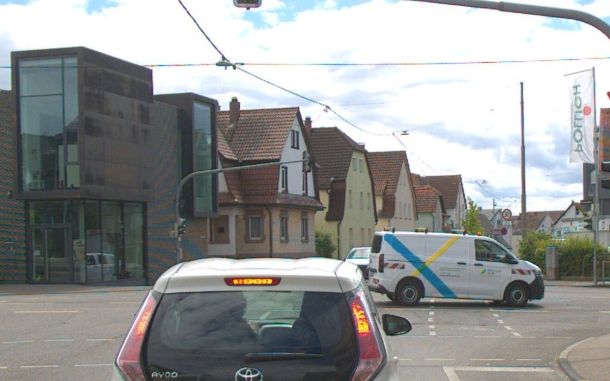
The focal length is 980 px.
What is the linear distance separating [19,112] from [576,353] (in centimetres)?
3453

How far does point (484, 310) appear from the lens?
25523mm

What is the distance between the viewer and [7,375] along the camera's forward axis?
42.0 feet

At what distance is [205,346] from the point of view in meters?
4.85

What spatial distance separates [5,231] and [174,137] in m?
10.3

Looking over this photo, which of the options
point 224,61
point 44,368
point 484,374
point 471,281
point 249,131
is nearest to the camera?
point 484,374

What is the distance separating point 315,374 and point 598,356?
31.9 feet

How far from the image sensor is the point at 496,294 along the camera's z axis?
26.8 metres

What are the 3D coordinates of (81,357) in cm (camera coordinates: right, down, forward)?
(-331, 238, 1479)

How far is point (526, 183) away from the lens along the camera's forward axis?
57.0m

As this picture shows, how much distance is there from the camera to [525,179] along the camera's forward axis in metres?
57.1

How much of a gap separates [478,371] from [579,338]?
18.6 feet

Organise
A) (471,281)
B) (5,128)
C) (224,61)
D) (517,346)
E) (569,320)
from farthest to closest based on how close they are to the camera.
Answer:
(5,128), (224,61), (471,281), (569,320), (517,346)

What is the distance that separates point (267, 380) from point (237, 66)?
89.3 feet

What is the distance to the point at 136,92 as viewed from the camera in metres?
47.0

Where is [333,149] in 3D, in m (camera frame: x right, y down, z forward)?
(2.32, -3.12, 78.37)

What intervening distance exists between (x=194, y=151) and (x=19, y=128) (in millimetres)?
10752

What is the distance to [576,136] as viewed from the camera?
53432 mm

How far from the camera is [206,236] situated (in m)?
54.3

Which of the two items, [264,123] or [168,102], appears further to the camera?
[264,123]

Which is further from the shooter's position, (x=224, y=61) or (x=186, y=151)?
(x=186, y=151)

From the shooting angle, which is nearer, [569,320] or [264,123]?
[569,320]

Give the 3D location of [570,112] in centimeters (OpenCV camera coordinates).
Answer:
(1495, -425, 5418)
